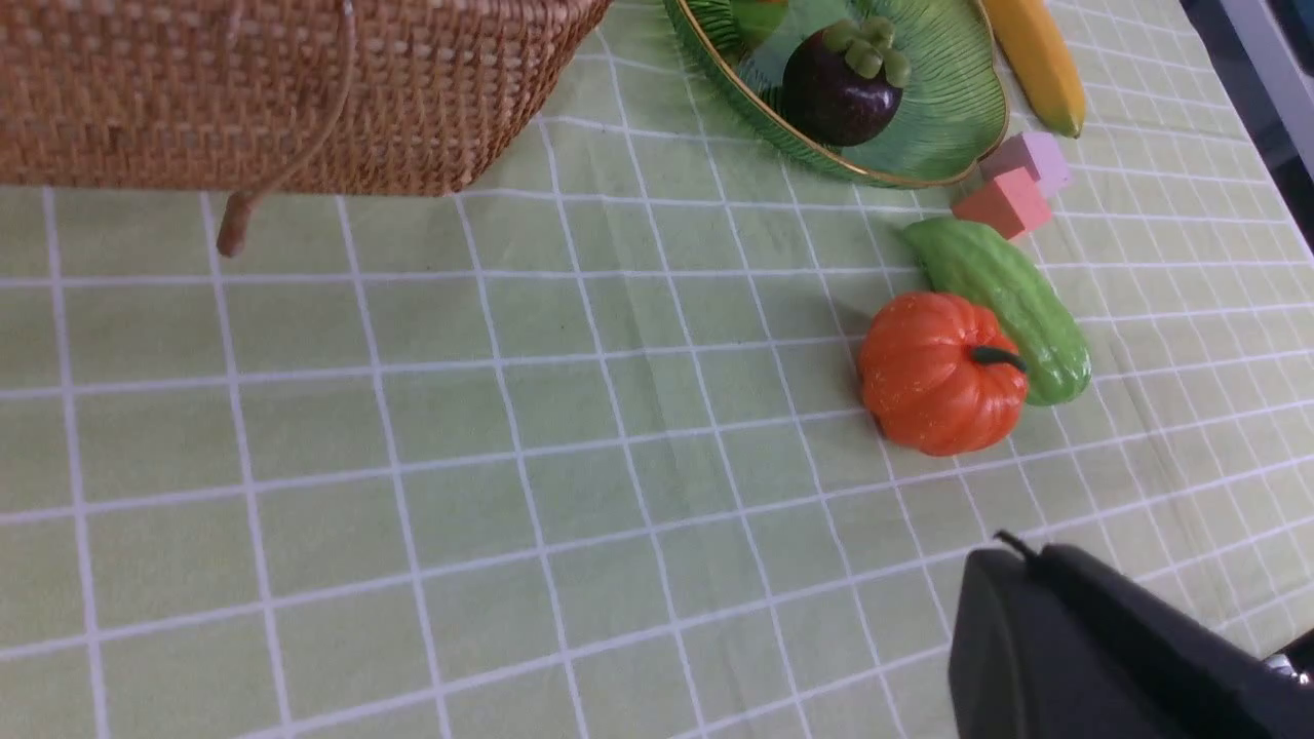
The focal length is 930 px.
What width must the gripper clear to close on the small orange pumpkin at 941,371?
7.9cm
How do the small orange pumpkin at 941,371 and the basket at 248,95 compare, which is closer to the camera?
the basket
